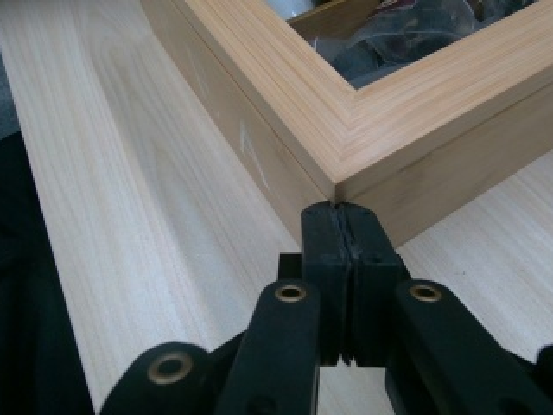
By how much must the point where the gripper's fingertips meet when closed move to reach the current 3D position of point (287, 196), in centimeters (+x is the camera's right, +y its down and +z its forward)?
(-1.2, -1.1, 3.5)

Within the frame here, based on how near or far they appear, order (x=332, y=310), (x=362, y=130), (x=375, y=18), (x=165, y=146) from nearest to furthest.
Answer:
1. (x=332, y=310)
2. (x=362, y=130)
3. (x=375, y=18)
4. (x=165, y=146)

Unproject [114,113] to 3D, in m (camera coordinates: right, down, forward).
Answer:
(-0.100, -0.059, 0.240)

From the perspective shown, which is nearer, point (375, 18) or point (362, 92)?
point (362, 92)

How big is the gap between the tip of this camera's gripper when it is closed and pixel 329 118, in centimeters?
3.2

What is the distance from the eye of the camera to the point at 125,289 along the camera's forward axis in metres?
0.180

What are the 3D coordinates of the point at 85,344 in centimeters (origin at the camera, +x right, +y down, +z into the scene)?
(-8.3, 6.0, 16.9)

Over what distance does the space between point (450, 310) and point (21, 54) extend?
32.7cm

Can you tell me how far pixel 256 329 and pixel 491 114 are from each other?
10.2 cm

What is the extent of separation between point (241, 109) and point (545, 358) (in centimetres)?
12.2

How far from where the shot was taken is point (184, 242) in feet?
0.620

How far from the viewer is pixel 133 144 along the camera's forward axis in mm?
225

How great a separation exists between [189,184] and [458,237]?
14.1 cm

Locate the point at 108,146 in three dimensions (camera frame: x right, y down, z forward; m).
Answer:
(-0.098, -0.036, 0.227)

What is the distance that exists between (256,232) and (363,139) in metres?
0.096

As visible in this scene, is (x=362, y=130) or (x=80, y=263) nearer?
(x=362, y=130)

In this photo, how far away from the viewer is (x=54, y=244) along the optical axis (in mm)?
198

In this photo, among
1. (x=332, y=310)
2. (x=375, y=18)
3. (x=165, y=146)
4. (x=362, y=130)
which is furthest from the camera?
(x=165, y=146)

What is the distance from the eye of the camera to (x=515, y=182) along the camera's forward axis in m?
0.185

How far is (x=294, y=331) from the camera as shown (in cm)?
6.0

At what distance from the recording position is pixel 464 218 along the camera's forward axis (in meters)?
0.179

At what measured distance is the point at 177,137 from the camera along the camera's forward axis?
8.83 inches

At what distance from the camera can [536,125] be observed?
14.6 centimetres

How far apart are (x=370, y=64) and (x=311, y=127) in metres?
0.063

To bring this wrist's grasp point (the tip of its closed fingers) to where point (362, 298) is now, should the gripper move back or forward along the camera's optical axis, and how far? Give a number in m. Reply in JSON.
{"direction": "back", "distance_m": 0.037}

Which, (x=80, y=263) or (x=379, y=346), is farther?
(x=80, y=263)

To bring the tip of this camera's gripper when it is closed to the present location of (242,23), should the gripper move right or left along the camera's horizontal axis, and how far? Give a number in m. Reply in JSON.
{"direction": "left", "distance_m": 0.027}
